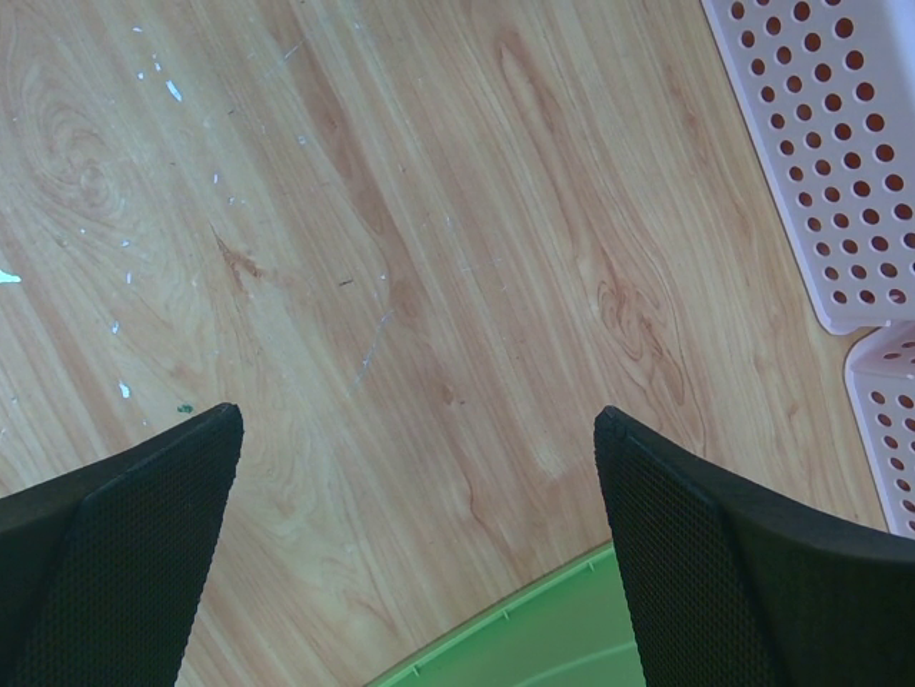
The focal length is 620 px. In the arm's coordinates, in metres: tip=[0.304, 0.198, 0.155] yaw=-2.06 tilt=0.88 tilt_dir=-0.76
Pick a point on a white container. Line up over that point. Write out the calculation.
White container: pixel (894, 89)
Going straight down, the gripper lands at: (334, 373)
Offset right in the picture ≈ 0.228 m
Offset up in the picture ≈ 0.125 m
Picture right, in the arm's axes = (cos(yaw), sin(yaw)) = (cos(-2.06), sin(-2.06)) = (-0.470, -0.883)
Picture up, in the arm's axes = (-sin(yaw), cos(yaw)) = (0.883, -0.470)
Move = offset right × picture right + offset up × picture up = 0.228 × (-0.470, -0.883) + 0.125 × (0.883, -0.470) = (0.003, -0.260) m
Goal = tip + move = (0.304, 0.198) + (0.003, -0.260) = (0.307, -0.062) m
Distance to move = √(0.003² + (-0.260)²) = 0.260 m
Lined up to begin with (within 0.02 m)? 0.260 ≥ 0.02, so no
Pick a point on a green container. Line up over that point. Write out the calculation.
Green container: pixel (549, 640)
Going straight down, the gripper lands at: (334, 373)
Offset right in the picture ≈ 0.110 m
Offset up in the picture ≈ -0.141 m
Picture right, in the arm's axes = (cos(yaw), sin(yaw)) = (cos(-2.06), sin(-2.06)) = (-0.470, -0.883)
Picture up, in the arm's axes = (-sin(yaw), cos(yaw)) = (0.883, -0.470)
Move = offset right × picture right + offset up × picture up = 0.110 × (-0.470, -0.883) + (-0.141) × (0.883, -0.470) = (-0.176, -0.031) m
Goal = tip + move = (0.304, 0.198) + (-0.176, -0.031) = (0.128, 0.167) m
Distance to move = √((-0.176)² + (-0.031)²) = 0.179 m
Lined up to begin with (within 0.02 m)? 0.179 ≥ 0.02, so no
